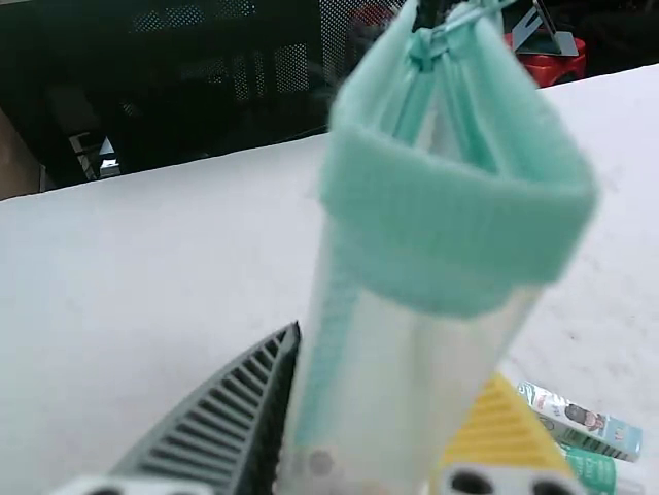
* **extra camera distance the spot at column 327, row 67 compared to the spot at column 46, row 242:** 22.7 cm
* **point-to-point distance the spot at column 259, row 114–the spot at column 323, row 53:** 11.6 cm
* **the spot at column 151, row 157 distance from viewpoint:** 64.1 cm
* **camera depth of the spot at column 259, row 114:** 63.2 cm
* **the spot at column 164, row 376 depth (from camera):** 28.8 cm
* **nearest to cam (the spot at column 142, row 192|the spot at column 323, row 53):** the spot at column 142, row 192
